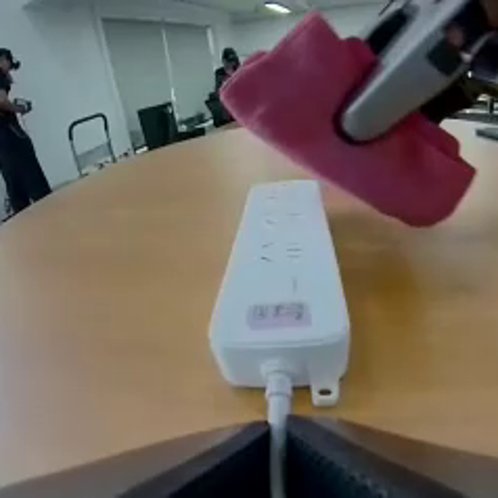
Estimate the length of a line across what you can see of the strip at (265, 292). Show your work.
Actual size ≈ 5.4 cm
Edges: (218, 292), (344, 292)
Size in pixels = 344 - 218 = 126 px
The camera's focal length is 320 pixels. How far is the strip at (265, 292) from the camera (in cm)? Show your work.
Depth = focal length * actual size / size in pixels = 320 * 5.4 / 126 = 13.7 cm
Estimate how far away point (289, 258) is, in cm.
14.8
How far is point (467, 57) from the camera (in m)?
0.128
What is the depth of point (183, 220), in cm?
28.8
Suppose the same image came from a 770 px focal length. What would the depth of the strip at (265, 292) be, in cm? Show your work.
Depth = focal length * actual size / size in pixels = 770 * 5.4 / 126 = 33.0 cm
